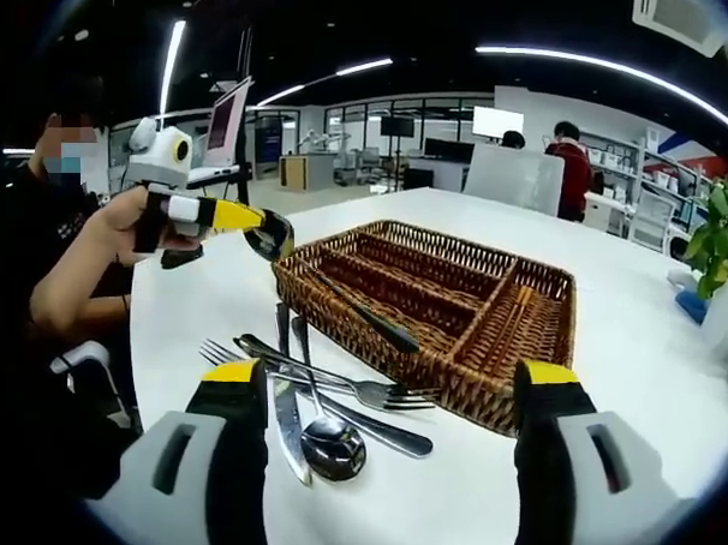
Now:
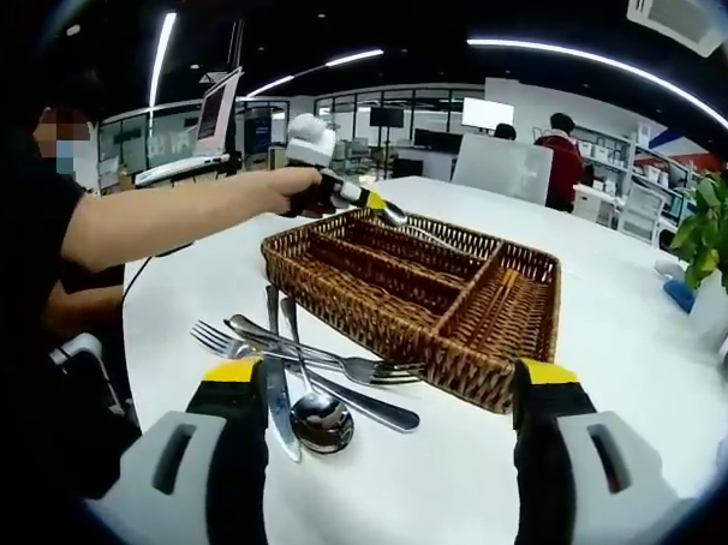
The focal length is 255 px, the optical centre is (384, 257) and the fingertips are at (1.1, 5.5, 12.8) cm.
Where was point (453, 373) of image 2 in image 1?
[467, 399]
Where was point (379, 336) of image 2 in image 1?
[392, 359]
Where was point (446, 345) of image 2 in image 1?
[462, 371]
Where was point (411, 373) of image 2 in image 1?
[425, 398]
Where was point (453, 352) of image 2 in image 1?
[469, 378]
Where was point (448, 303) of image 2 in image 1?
[463, 325]
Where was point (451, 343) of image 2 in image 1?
[466, 370]
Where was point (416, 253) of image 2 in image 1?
[430, 271]
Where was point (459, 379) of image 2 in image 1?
[473, 405]
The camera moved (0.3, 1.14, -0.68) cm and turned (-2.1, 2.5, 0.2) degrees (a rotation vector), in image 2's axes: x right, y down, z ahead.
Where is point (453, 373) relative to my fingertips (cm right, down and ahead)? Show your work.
Same point in image 1: (467, 399)
Lens distortion: too large to triangulate
Depth by eye ≈ 17.7 cm
Right of the camera ≈ 5.3 cm
Down from the camera ≈ 9.0 cm
From the fingertips = (right, down, depth) - fingertips = (5.3, 9.0, 17.7) - (1.1, 5.5, 12.8) = (4.2, 3.5, 4.9) cm
Between the fingers? no
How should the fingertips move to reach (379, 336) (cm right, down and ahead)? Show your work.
Same point in image 1: (392, 359)
Lens distortion: too large to triangulate
Depth by eye ≈ 21.5 cm
Right of the camera ≈ -0.5 cm
Down from the camera ≈ 7.0 cm
From the fingertips = (right, down, depth) - fingertips = (-0.5, 7.0, 21.5) - (1.1, 5.5, 12.8) = (-1.6, 1.5, 8.7) cm
Between the fingers? no
